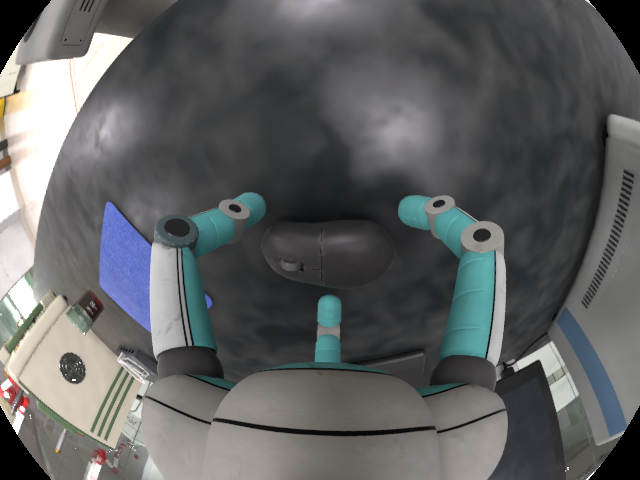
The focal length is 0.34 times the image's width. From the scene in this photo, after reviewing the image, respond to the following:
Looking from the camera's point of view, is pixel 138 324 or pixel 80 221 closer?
pixel 80 221

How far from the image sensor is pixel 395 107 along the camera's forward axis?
0.429 ft

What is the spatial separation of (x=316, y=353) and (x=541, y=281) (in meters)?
0.347

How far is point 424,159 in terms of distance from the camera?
5.84 inches

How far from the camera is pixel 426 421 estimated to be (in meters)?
0.022

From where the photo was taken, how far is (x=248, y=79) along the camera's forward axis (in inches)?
4.91

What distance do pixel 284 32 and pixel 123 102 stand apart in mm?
176

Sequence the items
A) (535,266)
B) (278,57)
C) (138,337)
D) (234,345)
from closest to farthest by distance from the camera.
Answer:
(278,57)
(535,266)
(234,345)
(138,337)

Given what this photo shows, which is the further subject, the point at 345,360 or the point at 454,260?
the point at 345,360

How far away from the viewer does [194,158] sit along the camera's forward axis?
15.7 centimetres

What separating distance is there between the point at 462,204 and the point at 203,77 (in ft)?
0.803

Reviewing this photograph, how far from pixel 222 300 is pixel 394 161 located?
242 millimetres

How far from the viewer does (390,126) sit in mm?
138

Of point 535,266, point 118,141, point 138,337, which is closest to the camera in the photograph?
point 118,141

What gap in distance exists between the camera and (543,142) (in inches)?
4.62

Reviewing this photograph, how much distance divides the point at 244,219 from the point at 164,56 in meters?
0.178

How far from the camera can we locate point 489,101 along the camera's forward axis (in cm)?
11.4

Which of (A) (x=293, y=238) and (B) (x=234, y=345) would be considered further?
(B) (x=234, y=345)

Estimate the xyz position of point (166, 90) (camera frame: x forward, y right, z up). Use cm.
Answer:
(12.4, -13.4, 13.1)

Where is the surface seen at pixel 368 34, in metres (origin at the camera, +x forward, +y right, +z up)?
(0.103, 0.035, 0.146)

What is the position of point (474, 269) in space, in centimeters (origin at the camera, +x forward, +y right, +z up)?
(6.8, 5.9, -1.1)

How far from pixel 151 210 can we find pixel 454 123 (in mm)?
300

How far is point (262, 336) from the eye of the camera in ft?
0.907
